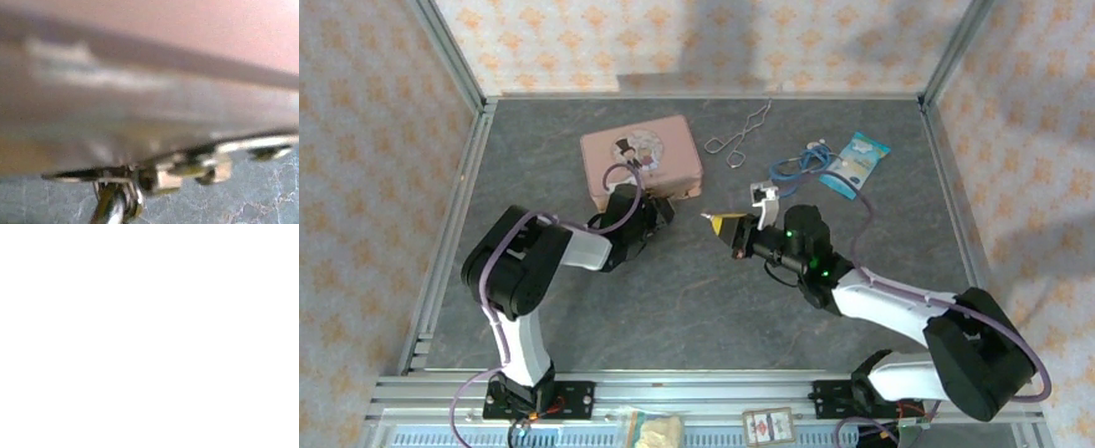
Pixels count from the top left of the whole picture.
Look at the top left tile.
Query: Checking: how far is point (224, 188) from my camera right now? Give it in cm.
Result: Roughly 17.6 centimeters
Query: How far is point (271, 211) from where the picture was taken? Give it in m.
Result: Roughly 0.205 meters
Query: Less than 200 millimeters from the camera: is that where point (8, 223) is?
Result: Yes
